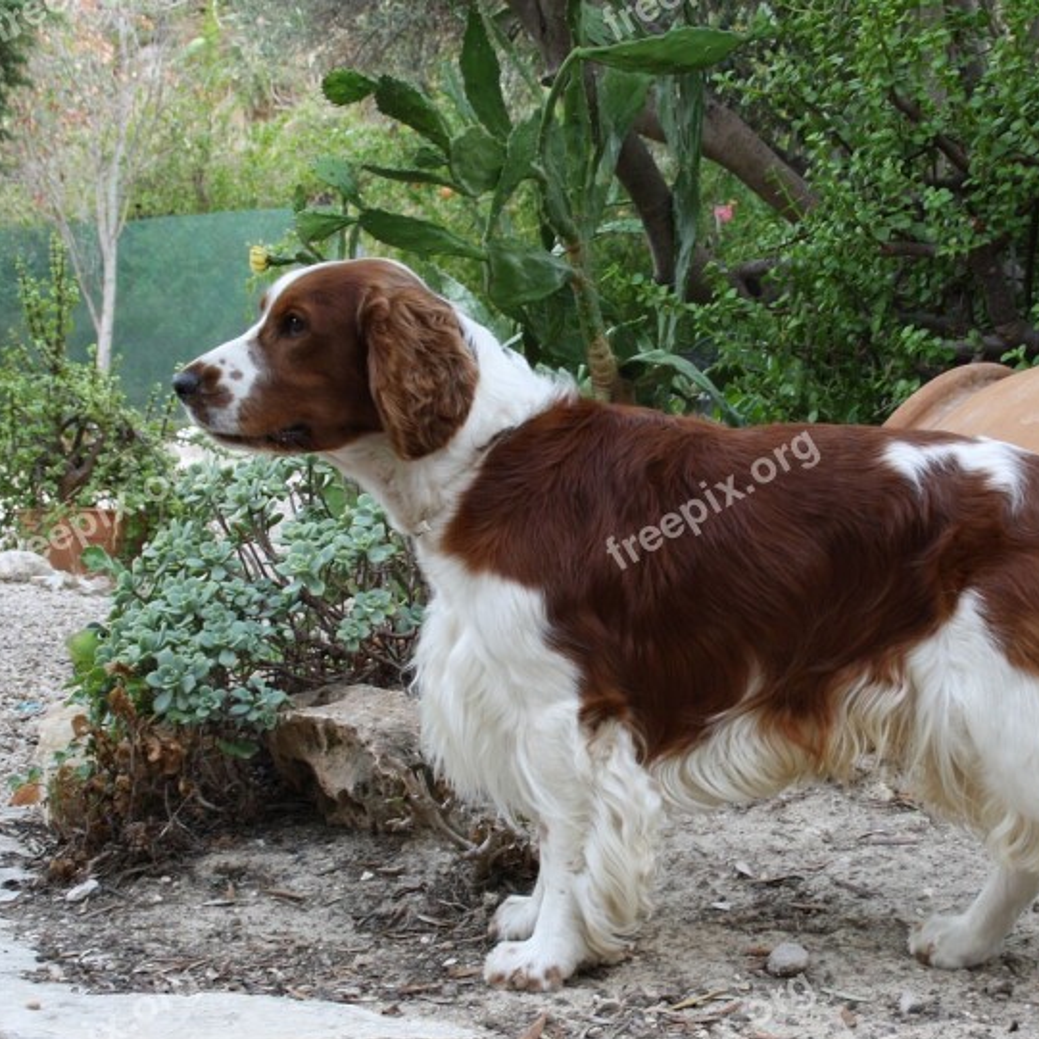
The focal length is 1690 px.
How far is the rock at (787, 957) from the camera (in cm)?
367.2
